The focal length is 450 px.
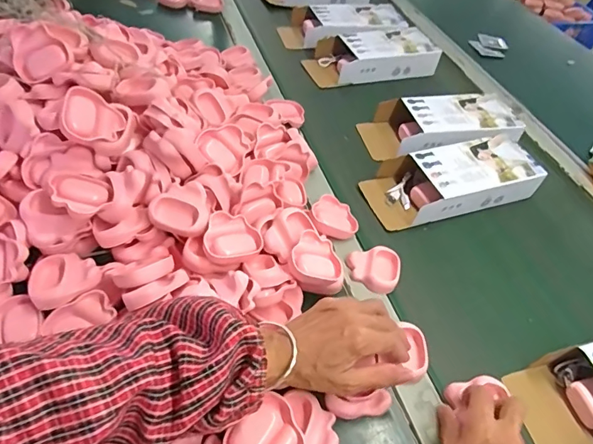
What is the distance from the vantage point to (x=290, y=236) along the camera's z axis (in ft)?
1.643

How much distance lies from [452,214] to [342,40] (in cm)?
39.9

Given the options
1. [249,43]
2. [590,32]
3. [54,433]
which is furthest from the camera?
[590,32]

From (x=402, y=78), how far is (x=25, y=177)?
0.624 meters

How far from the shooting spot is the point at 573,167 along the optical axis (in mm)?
699

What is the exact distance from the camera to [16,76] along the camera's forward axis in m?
0.551

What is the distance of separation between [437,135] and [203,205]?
0.356 m

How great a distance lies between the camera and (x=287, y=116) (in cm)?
68.3

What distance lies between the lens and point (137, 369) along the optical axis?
31.2cm

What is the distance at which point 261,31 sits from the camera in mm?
993

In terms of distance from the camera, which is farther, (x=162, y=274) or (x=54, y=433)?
(x=162, y=274)

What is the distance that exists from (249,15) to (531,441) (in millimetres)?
959

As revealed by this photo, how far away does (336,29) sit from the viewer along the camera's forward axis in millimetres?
814

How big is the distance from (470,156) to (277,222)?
293 millimetres

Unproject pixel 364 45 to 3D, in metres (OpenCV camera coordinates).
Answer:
(0.122, -0.316, 0.793)

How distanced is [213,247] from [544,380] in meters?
0.380

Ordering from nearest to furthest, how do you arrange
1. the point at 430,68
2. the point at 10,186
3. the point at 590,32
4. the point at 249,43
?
the point at 10,186
the point at 430,68
the point at 249,43
the point at 590,32

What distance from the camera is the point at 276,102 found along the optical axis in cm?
68.5

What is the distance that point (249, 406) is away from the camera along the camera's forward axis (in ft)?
1.140

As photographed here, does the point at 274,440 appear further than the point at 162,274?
No

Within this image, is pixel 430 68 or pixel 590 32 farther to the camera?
pixel 590 32

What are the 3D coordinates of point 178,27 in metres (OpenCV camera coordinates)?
(-0.239, -0.398, 0.933)

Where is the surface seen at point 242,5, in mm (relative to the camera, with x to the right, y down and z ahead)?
(-118, -476, 994)
